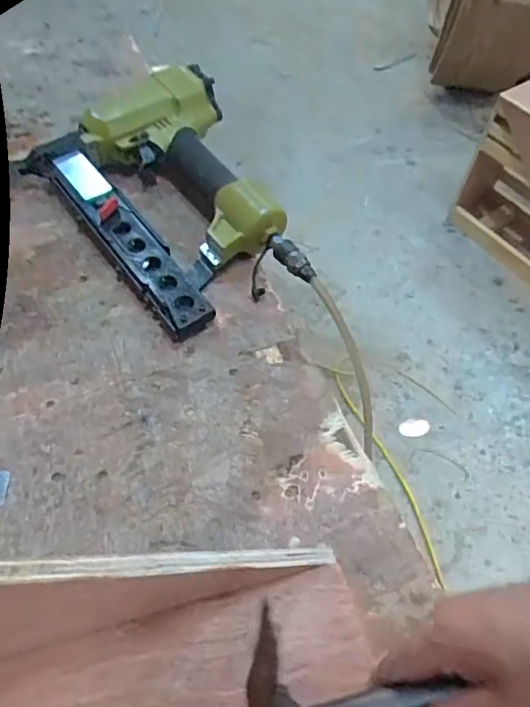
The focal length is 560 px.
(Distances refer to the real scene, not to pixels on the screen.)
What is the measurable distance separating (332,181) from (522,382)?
0.805 m

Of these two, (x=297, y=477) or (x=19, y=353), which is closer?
(x=297, y=477)

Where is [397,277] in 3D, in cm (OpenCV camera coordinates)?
(36.8, -21.0, 155.8)

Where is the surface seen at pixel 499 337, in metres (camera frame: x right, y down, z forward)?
(0.617, -0.042, 1.476)

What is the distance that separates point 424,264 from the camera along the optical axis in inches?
63.49

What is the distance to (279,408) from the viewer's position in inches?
19.38

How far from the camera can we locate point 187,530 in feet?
1.411

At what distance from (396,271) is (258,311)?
110.4cm

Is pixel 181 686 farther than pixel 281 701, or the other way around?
pixel 181 686

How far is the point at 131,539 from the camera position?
1.391 ft

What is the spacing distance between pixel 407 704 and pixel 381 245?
142.3 cm

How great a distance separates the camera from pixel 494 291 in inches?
62.27

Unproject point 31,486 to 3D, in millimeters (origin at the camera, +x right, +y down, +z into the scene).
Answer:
(-184, 105, 441)

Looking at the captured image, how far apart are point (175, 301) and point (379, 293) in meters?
1.076

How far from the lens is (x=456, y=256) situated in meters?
1.622

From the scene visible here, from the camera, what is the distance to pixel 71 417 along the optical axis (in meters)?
0.474

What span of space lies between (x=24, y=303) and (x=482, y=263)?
1.382 m

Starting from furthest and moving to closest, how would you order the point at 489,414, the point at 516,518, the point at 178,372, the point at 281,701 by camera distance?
the point at 489,414 → the point at 516,518 → the point at 178,372 → the point at 281,701

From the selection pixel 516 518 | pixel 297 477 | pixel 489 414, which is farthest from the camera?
pixel 489 414

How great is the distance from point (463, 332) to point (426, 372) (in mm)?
179

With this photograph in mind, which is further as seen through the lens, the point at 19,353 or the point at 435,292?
the point at 435,292

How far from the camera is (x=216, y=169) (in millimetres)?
616

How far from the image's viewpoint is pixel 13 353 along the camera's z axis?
50.6 centimetres
